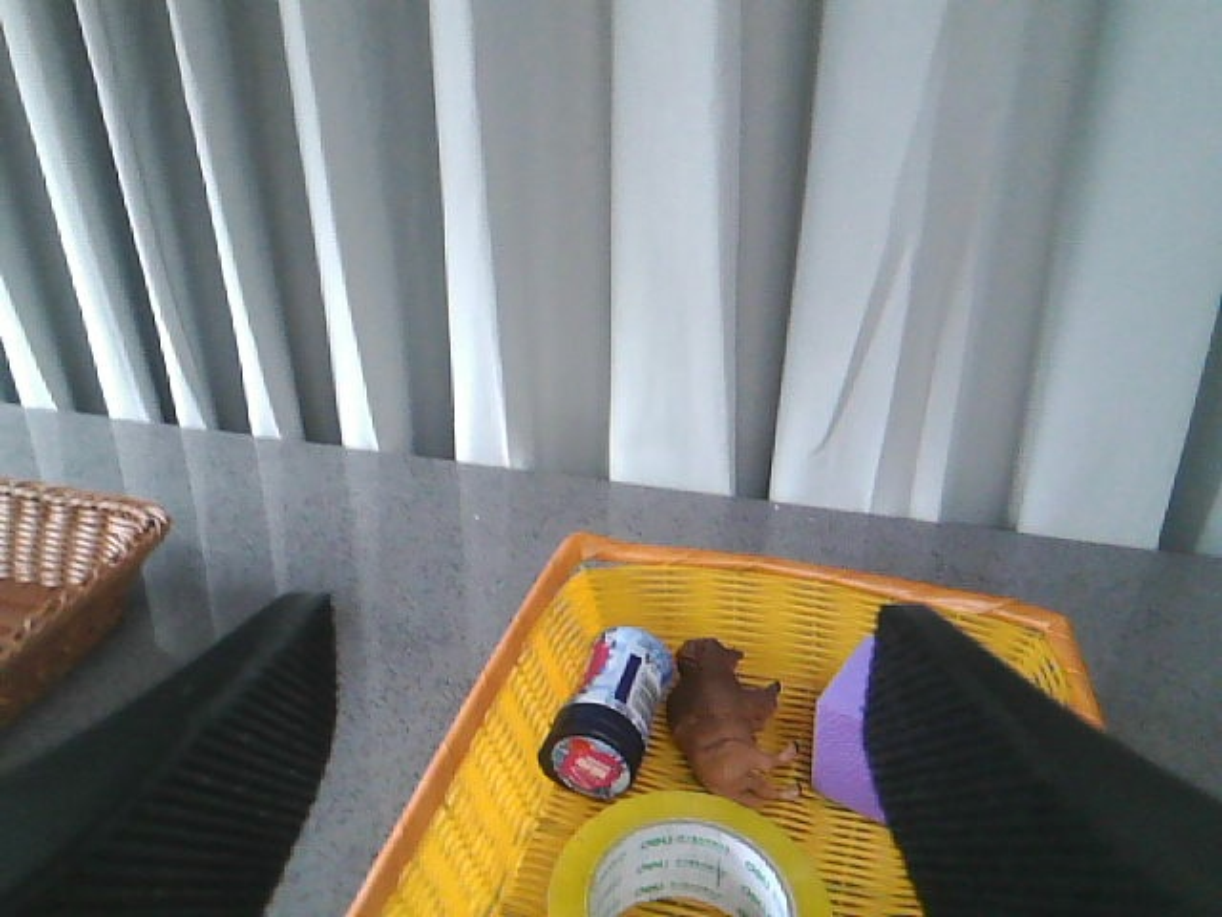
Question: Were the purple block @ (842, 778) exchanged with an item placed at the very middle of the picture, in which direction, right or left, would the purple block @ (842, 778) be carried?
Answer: left

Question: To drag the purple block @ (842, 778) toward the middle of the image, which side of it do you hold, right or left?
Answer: left

